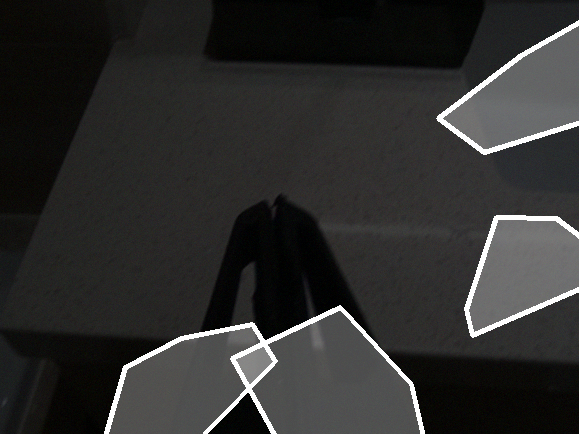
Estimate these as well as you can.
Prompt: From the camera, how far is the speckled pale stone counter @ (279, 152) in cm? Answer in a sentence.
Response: The range from the camera to the speckled pale stone counter @ (279, 152) is 39.5 centimetres.

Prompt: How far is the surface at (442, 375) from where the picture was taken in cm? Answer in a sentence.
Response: The depth at the surface at (442, 375) is 30.2 centimetres.

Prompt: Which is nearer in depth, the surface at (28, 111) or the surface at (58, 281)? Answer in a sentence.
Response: The nearer to the camera, of the surface at (28, 111) and the surface at (58, 281), is the surface at (58, 281).

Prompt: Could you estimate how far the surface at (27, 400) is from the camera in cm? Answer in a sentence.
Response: From where the picture was taken, the surface at (27, 400) is about 50.0 centimetres away.

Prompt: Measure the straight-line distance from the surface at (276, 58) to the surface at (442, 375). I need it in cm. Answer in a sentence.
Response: The 3D distance between the surface at (276, 58) and the surface at (442, 375) comes to 30.7 centimetres.

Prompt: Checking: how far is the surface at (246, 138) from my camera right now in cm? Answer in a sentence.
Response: The estimated depth of the surface at (246, 138) from the camera is 40.4 centimetres.

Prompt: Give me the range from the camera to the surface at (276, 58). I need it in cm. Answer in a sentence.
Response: The depth of the surface at (276, 58) is 47.9 centimetres.

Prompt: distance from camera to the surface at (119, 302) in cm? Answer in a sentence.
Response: The distance from the camera to the surface at (119, 302) comes out to 30.3 centimetres.

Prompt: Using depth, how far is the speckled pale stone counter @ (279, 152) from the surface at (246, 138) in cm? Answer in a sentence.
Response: The actual distance between the speckled pale stone counter @ (279, 152) and the surface at (246, 138) is close to 2.9 centimetres.

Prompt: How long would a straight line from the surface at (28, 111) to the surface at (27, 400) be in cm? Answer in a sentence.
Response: The Euclidean distance from the surface at (28, 111) to the surface at (27, 400) measures 30.6 centimetres.

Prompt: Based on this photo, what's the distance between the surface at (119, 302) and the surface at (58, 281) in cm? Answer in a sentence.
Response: Measured point to point, the surface at (119, 302) and the surface at (58, 281) are 4.4 centimetres apart.

